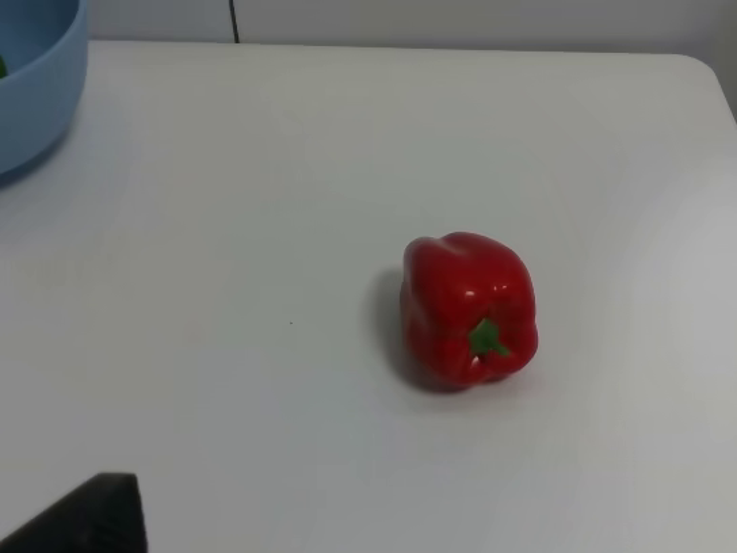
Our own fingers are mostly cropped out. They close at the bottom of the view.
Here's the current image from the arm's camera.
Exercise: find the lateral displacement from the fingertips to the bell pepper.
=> Right by 15 millimetres.
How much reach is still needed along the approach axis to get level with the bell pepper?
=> About 286 millimetres.
